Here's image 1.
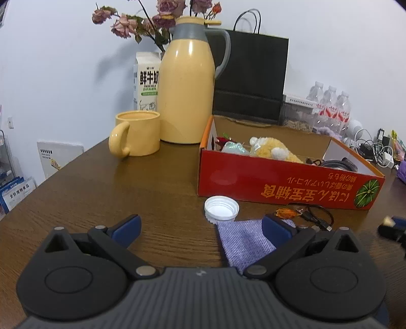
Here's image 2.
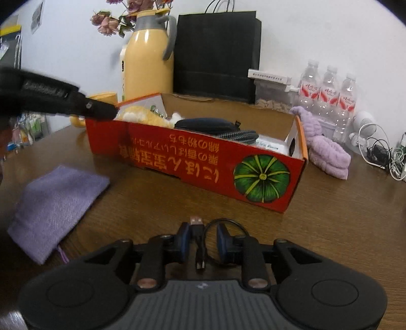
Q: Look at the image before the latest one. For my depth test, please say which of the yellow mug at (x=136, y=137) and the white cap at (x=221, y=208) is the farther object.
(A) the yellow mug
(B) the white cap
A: (A) the yellow mug
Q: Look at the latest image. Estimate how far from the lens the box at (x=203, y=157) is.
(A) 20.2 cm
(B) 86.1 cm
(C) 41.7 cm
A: (A) 20.2 cm
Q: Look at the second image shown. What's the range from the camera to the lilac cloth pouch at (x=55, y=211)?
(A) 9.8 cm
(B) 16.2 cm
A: (B) 16.2 cm
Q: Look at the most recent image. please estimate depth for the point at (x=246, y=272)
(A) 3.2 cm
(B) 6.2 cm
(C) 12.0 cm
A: (B) 6.2 cm
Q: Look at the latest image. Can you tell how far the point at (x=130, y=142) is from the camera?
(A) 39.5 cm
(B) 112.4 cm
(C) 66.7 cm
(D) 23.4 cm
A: (D) 23.4 cm
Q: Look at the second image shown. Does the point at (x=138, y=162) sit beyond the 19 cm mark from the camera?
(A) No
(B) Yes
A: (B) Yes
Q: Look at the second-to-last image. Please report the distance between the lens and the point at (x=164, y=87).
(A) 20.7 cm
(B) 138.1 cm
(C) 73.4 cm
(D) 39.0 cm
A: (D) 39.0 cm
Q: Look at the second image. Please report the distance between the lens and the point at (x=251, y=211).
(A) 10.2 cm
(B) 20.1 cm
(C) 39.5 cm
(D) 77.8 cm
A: (B) 20.1 cm
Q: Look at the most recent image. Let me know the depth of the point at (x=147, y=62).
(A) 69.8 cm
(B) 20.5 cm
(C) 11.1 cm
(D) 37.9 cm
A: (D) 37.9 cm
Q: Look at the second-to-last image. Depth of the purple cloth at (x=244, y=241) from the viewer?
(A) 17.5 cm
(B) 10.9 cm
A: (A) 17.5 cm
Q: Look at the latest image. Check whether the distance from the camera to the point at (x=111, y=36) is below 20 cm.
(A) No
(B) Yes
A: (A) No
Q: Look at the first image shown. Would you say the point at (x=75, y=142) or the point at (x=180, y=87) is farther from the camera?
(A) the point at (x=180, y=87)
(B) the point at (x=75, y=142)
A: (B) the point at (x=75, y=142)
